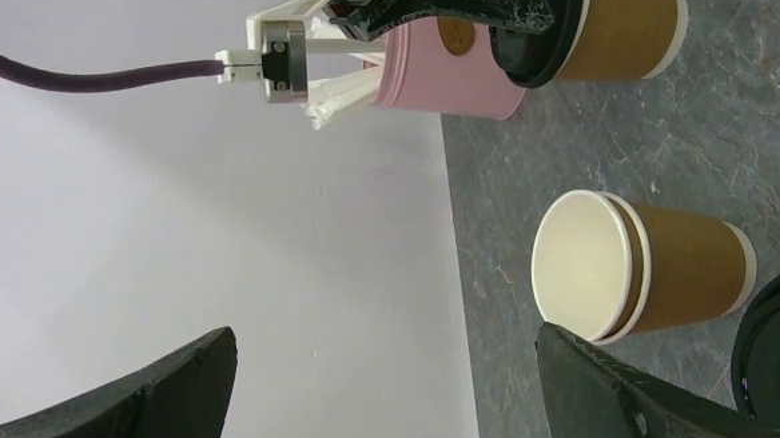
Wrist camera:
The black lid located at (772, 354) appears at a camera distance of 184 millimetres.
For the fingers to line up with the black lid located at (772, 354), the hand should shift 137 millimetres right.
